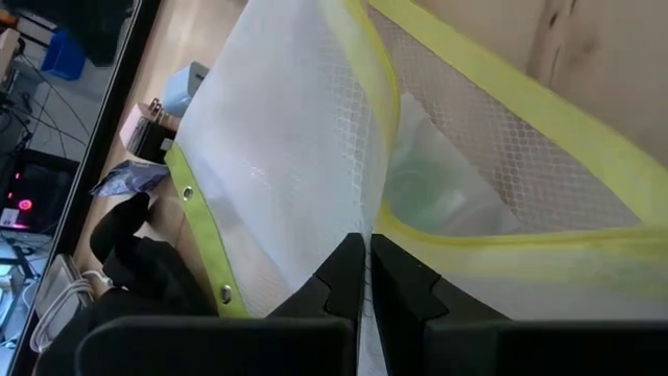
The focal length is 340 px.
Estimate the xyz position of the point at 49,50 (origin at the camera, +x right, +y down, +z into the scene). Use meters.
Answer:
(-2.845, -1.390, 3.315)

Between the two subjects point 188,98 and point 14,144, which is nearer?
point 188,98

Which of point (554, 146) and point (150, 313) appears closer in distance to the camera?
point (554, 146)

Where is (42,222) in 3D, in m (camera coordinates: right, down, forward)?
(-1.931, 0.211, 2.192)

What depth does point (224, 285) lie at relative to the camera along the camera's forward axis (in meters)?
0.245

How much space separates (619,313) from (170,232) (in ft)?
1.078

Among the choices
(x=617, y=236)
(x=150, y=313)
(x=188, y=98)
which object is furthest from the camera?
(x=188, y=98)

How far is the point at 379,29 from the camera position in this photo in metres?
0.230

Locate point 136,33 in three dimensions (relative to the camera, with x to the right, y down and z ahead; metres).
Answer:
(-0.282, -0.221, 0.470)

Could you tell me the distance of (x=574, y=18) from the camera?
163mm

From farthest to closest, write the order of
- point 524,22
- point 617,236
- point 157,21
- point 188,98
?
point 157,21 → point 188,98 → point 524,22 → point 617,236

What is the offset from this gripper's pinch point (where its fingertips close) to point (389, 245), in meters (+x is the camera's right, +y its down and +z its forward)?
(0.005, -0.004, -0.015)

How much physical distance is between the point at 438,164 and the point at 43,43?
15.162 feet

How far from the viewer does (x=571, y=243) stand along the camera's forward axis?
0.138m

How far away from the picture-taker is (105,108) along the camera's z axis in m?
0.456

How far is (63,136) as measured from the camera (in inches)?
94.20

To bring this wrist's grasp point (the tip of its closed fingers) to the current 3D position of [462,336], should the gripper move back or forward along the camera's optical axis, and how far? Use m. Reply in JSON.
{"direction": "back", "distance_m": 0.062}

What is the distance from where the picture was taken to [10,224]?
2078 millimetres

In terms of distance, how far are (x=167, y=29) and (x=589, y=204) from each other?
50.0cm

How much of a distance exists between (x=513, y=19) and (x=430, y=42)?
0.147ft

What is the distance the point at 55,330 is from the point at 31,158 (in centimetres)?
245.8

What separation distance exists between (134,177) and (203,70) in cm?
12.8

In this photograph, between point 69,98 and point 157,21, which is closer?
point 157,21

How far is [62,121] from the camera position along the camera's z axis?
2452 millimetres

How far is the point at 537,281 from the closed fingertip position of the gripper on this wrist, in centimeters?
8.3

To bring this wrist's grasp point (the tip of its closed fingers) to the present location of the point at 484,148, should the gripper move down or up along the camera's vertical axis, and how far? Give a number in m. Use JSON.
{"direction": "up", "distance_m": 0.040}

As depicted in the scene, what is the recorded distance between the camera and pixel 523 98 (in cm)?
16.5
